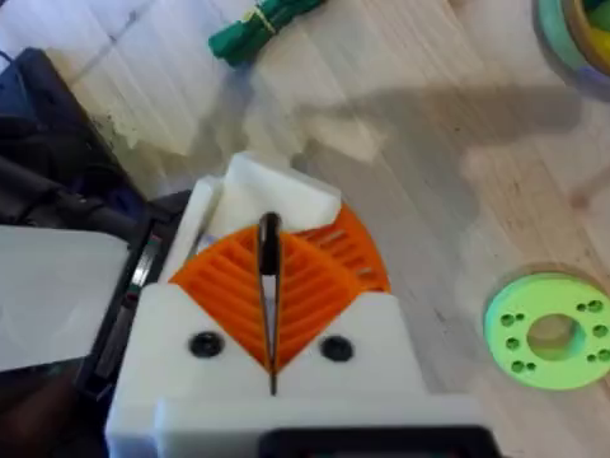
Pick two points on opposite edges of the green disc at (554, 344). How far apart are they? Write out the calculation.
Real span ≈ 8.9 cm
Opposite edges: (554, 272), (554, 388)
Apparent span = 388 − 272 = 116 px
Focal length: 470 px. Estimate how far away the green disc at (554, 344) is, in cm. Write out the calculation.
Depth = focal length × real span ÷ apparent span = 470 × 8.9 ÷ 116 = 36.1 cm
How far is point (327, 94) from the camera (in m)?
0.36
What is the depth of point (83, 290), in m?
0.20
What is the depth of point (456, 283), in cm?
36.6
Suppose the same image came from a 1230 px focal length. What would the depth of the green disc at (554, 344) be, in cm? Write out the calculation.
Depth = focal length × real span ÷ apparent span = 1230 × 8.9 ÷ 116 = 94.4 cm
